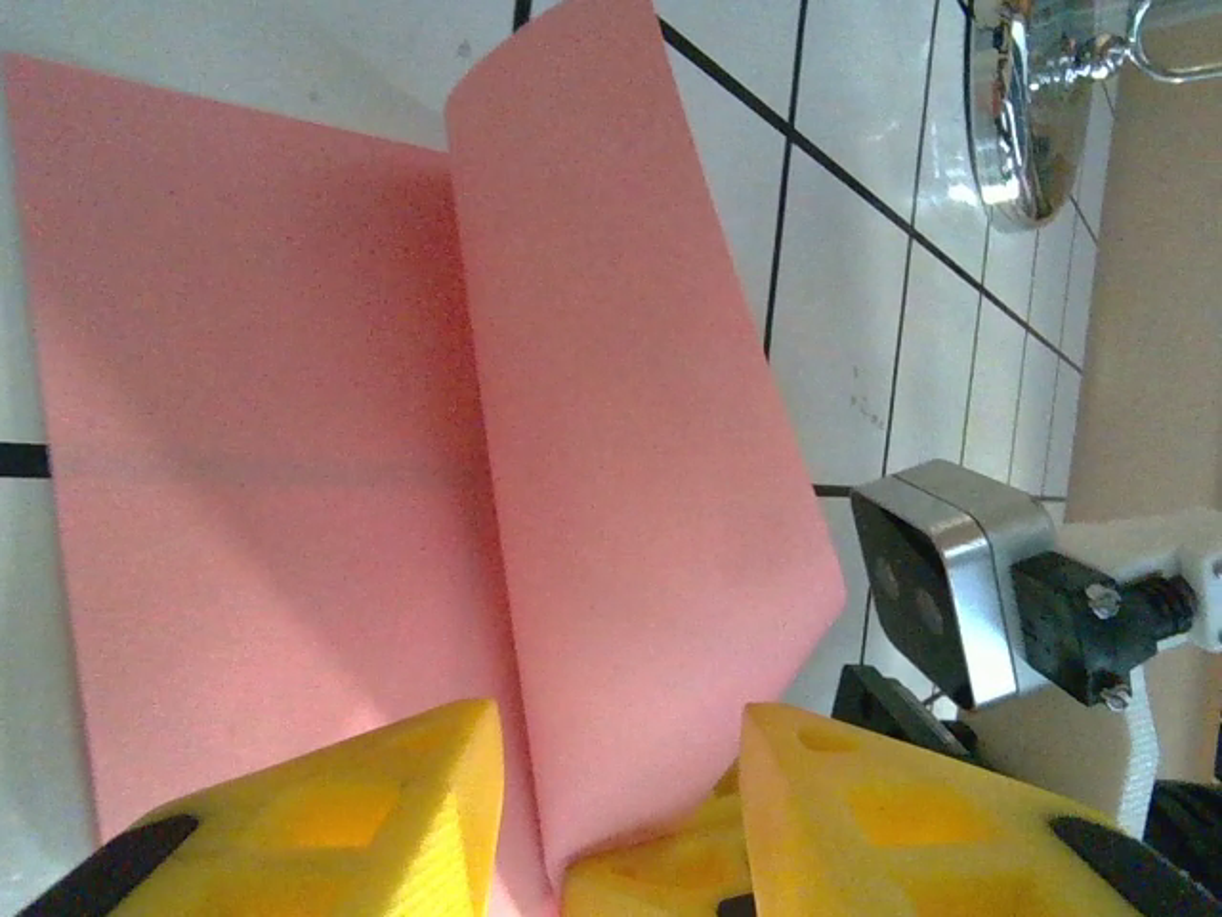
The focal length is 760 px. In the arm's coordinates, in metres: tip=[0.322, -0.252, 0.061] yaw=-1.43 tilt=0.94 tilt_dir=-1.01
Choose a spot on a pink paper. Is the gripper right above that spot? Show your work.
Pink paper: at (596, 323)
Going straight down, the gripper lands at: (379, 644)
Offset right in the picture ≈ 0.013 m
Offset up in the picture ≈ 0.052 m
Picture right, in the arm's axes = (cos(yaw), sin(yaw)) = (cos(-1.43), sin(-1.43)) = (0.140, -0.990)
Picture up, in the arm's axes = (-sin(yaw), cos(yaw)) = (0.990, 0.140)
Move = offset right * picture right + offset up * picture up = 0.013 * (0.140, -0.990) + 0.052 * (0.990, 0.140) = (0.053, -0.006) m
New position = tip + move = (0.322, -0.252) + (0.053, -0.006) = (0.375, -0.258) m
Length of the move = sqrt(0.053^2 + (-0.006)^2) = 0.053 m
Lined up (within 0.02 m)? 0.053 >= 0.02, so no
